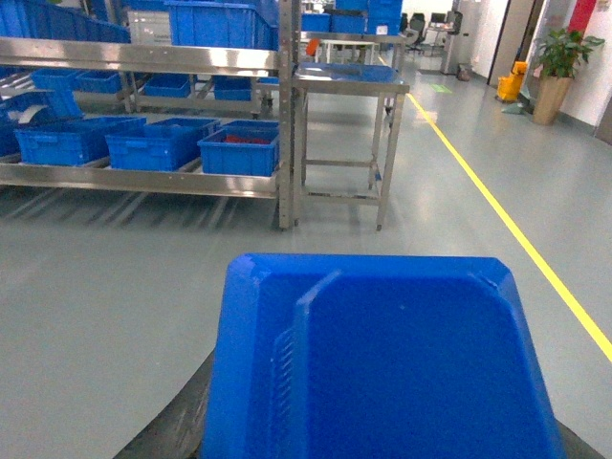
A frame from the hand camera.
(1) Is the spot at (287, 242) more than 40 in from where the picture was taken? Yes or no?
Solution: yes
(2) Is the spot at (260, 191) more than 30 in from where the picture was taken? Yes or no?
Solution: yes
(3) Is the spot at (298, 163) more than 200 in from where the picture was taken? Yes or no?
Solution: no
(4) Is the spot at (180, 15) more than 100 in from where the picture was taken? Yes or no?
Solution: no
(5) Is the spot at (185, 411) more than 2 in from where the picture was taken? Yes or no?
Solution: yes
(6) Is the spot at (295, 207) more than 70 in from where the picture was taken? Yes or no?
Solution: yes
